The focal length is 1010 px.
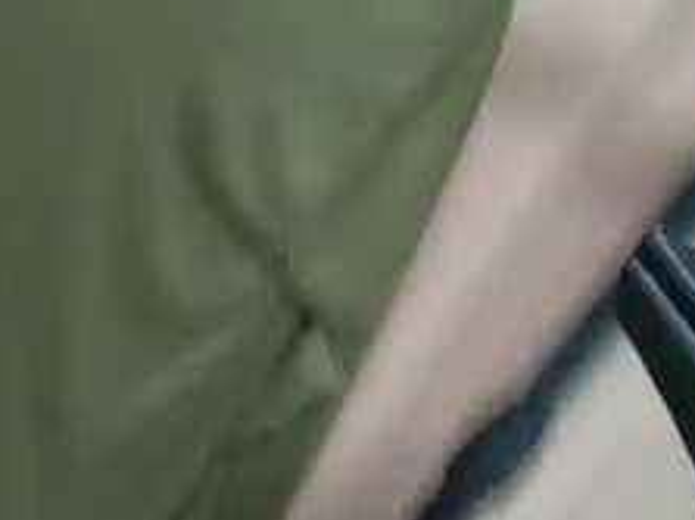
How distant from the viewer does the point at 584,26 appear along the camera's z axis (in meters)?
0.615

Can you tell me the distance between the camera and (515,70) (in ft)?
2.078

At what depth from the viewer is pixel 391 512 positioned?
908mm

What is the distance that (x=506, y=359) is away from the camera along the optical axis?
78.4 centimetres

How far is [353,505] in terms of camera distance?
90.4 cm

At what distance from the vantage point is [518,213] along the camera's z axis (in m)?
0.699
